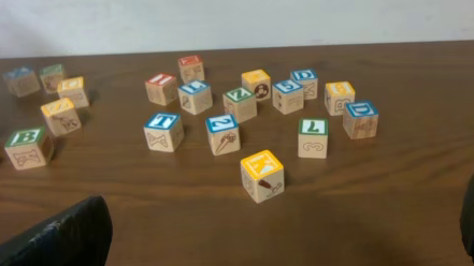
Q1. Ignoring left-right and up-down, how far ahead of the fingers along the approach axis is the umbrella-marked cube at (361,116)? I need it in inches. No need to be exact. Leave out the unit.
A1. 10

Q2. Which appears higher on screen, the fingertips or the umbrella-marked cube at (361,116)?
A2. the umbrella-marked cube at (361,116)

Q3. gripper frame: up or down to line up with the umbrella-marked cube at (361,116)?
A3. down

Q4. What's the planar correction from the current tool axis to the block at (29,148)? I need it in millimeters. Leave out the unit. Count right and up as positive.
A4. (-254, -116)

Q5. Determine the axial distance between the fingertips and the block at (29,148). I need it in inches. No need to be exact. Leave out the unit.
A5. 9

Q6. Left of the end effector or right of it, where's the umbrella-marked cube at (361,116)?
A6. right

